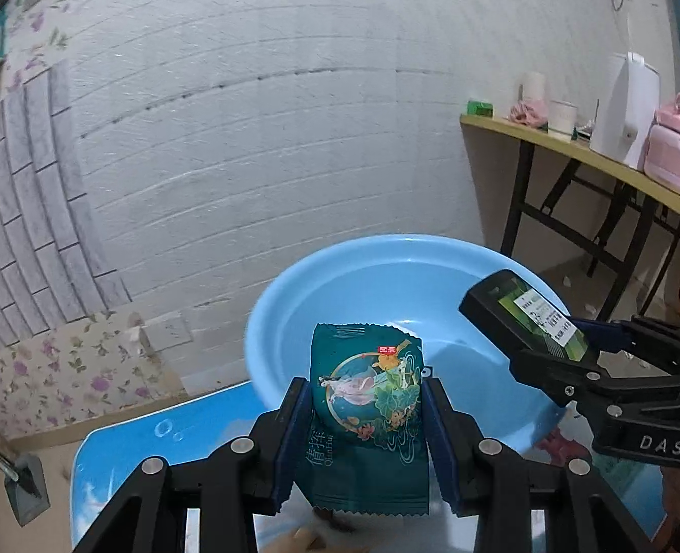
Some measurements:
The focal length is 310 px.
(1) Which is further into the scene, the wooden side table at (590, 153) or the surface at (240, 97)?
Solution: surface at (240, 97)
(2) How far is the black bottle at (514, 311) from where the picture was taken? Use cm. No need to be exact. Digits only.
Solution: 15
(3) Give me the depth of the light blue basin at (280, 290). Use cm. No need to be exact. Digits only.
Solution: 27
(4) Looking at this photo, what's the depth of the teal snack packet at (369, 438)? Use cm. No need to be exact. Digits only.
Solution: 10
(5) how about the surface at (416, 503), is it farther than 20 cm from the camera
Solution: nope
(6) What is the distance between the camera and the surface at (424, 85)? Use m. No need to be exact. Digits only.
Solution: 0.63
